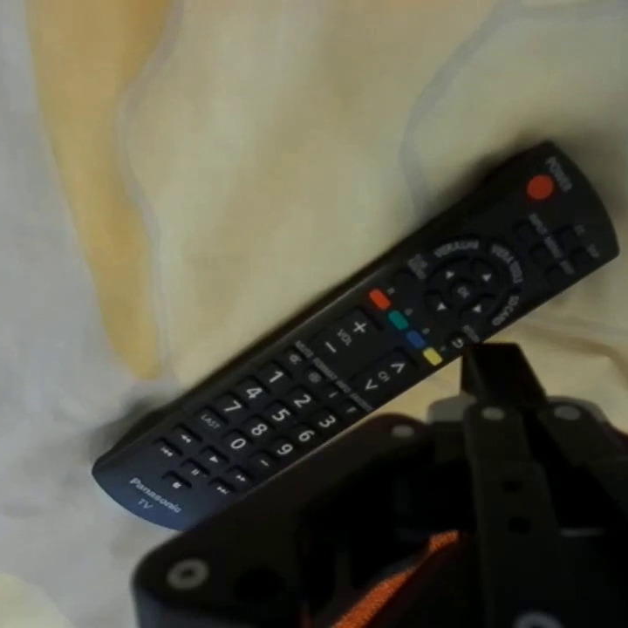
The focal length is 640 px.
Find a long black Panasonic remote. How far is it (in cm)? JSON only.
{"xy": [522, 238], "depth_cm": 20.5}
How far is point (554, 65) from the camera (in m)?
0.190
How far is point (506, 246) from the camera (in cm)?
20.7
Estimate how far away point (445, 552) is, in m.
0.093
